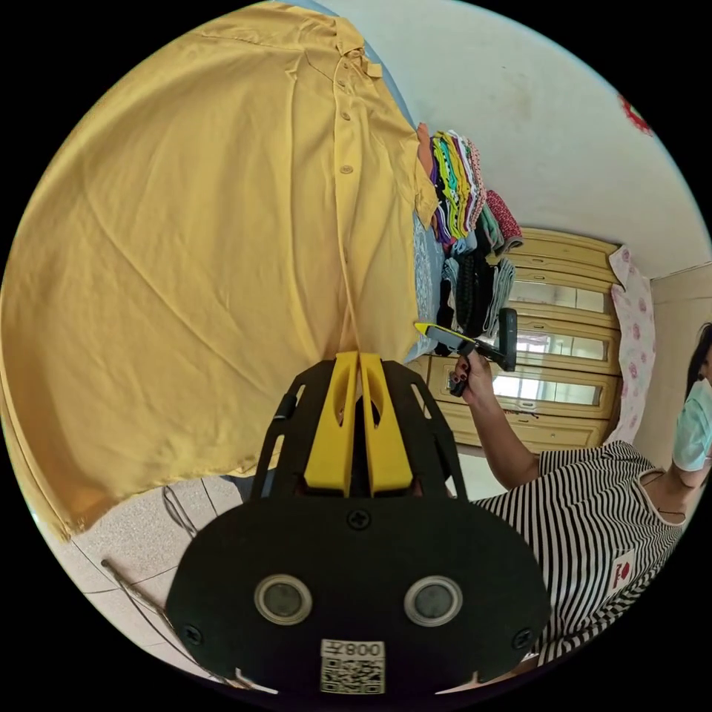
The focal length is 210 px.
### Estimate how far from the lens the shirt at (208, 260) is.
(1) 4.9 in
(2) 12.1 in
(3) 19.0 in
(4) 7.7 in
(1)

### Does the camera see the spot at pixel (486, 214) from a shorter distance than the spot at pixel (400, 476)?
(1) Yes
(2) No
(2)

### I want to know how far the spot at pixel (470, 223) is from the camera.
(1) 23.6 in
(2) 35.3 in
(2)

